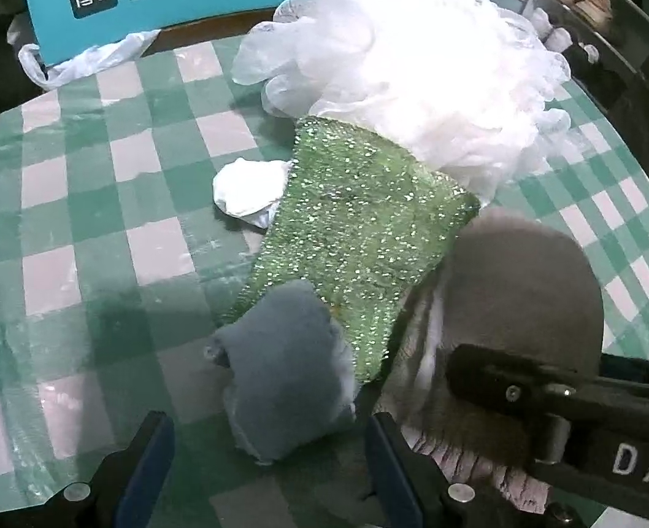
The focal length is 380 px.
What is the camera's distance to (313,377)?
0.410ft

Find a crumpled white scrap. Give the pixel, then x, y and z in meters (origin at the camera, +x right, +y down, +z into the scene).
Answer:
(248, 192), at (-0.034, -0.034, 0.169)

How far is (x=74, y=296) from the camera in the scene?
15.1cm

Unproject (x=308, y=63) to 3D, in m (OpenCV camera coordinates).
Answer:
(-0.004, -0.093, 0.157)

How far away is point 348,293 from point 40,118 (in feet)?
0.760

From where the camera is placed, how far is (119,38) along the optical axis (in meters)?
0.329

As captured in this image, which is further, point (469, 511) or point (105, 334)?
point (105, 334)

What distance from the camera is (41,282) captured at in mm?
148

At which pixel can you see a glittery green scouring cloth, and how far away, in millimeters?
(362, 238), 156 millimeters

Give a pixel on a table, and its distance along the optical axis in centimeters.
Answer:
(73, 250), 16.2 centimeters

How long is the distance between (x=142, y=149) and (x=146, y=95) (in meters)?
0.048

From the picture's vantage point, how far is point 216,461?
0.450 ft

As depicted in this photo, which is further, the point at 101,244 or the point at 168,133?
the point at 168,133

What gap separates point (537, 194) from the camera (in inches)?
10.35

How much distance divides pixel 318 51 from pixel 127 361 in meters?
0.165

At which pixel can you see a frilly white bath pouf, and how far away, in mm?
[417,66], 138 mm

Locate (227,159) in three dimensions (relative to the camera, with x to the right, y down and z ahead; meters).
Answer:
(-0.056, -0.063, 0.213)

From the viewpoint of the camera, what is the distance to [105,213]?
0.581ft

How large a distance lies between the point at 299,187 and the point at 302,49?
2.82 inches

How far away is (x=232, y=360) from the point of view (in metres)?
0.122

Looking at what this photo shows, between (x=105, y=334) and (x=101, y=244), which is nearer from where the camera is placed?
(x=105, y=334)
